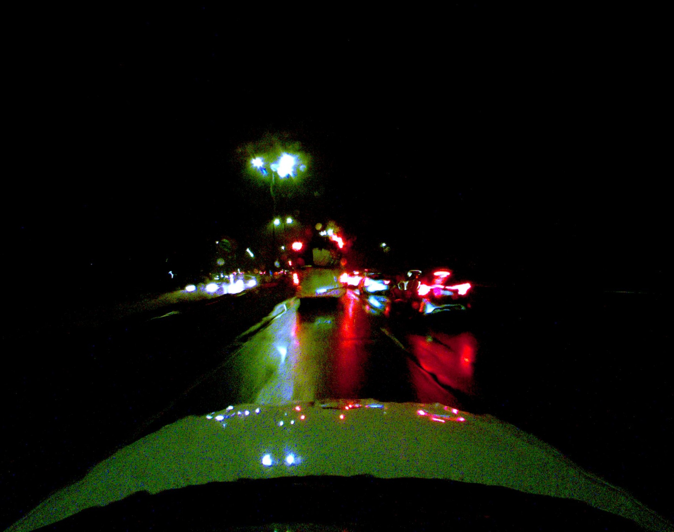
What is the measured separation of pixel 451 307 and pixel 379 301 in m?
12.0

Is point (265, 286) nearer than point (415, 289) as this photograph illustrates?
No

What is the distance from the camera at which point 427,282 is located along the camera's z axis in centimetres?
967

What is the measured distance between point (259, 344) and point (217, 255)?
6544 millimetres

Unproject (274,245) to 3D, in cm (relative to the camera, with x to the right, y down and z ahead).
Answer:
(-498, -162, 2662)

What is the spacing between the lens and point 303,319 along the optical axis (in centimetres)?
1504

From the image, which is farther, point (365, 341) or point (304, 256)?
point (304, 256)

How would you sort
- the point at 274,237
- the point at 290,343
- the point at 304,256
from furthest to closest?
the point at 274,237 > the point at 304,256 > the point at 290,343

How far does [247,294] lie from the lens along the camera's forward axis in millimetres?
14348

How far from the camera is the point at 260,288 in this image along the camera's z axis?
1981 cm

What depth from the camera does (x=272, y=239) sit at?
26758mm

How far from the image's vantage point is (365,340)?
7.35 meters

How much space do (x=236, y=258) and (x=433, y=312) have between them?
7.50 meters

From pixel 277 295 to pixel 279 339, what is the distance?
41.6ft

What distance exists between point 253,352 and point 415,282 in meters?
5.51

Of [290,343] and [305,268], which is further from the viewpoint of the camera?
[305,268]

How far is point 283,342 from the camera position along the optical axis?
7.38 metres

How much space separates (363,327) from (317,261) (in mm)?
6355

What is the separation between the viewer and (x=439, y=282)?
9680 millimetres

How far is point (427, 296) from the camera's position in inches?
381

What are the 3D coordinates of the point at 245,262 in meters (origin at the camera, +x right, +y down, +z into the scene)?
(-3.53, -0.14, 12.81)

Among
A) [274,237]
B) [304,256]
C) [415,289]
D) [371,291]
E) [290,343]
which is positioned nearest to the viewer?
[290,343]

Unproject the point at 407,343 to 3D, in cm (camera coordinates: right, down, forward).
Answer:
(147, 160, 692)
